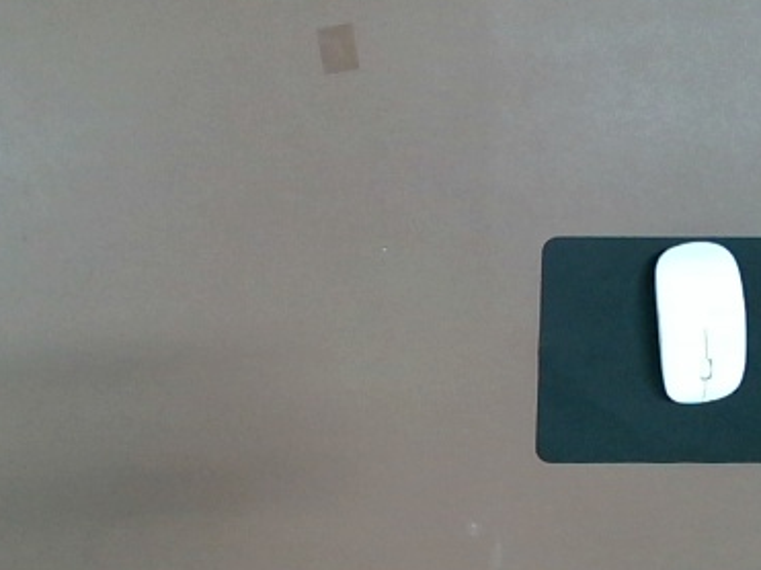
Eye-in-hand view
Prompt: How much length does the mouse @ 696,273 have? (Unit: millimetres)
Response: 108 millimetres

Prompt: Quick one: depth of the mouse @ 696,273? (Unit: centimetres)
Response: 53.6 centimetres

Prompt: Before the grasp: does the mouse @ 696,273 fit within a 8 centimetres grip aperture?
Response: yes

